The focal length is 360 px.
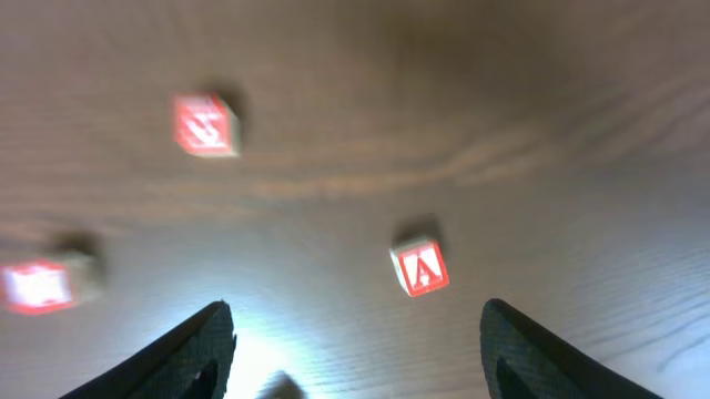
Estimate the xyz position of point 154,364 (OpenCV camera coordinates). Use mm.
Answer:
(-36, 31, 66)

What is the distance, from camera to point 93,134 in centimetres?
25.9

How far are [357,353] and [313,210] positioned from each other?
4.53 inches

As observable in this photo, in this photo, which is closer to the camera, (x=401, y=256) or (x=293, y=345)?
(x=401, y=256)

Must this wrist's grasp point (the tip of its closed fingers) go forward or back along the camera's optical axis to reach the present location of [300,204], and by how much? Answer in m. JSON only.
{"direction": "forward", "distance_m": 0.176}

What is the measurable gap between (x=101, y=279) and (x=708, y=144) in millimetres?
489

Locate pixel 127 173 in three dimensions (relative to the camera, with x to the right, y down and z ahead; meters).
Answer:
(-0.164, -0.018, 0.261)

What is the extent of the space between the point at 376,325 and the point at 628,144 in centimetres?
25.0

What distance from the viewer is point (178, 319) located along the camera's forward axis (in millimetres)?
265

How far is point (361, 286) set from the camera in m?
0.275

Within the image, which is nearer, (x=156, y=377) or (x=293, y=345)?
(x=156, y=377)

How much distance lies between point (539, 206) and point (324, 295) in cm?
18.3

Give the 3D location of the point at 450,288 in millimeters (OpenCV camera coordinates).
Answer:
(77, 71, 280)

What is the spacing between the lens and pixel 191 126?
9.24 inches

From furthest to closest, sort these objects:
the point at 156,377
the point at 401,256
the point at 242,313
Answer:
the point at 242,313
the point at 401,256
the point at 156,377

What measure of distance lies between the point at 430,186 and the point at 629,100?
17.9 centimetres

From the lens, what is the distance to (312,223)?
27.1 cm

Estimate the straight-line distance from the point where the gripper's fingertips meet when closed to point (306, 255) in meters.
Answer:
0.180

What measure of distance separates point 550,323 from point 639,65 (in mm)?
221

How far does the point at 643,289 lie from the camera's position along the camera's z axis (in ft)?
0.957

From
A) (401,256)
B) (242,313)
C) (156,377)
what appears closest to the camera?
(156,377)

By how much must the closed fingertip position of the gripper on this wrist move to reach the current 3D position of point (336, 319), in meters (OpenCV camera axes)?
(-0.011, 0.058, 0.179)

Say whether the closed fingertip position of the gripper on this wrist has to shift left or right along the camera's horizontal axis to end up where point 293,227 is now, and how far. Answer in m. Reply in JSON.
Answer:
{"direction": "left", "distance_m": 0.044}

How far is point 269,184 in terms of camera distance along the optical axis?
0.269 meters

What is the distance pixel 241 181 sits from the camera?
26.7 centimetres

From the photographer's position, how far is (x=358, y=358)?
0.904 feet
